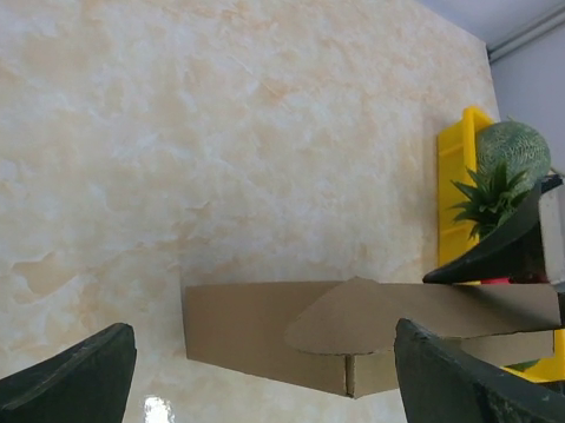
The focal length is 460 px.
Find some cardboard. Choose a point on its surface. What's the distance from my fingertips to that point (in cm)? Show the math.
Where the fingertips would meet: pixel (262, 333), depth ≈ 14.9 cm
Cardboard: pixel (317, 335), depth ≈ 21.6 cm
Ahead = object depth − fingertip depth = 21.6 − 14.9 = 6.7 cm
Right of the fingertips ≈ 2.6 cm
Down from the fingertips ≈ 1.0 cm
Straight-line distance = √(ahead² + right² + down²) = √(6.7² + 2.6² + 1.0²) = 7.3 cm
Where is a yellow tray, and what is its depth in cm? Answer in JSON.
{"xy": [457, 140], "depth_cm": 64.6}
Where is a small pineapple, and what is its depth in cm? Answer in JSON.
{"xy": [495, 196], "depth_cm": 54.6}
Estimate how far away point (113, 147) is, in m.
0.383
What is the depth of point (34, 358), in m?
0.319
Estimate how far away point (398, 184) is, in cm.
61.1
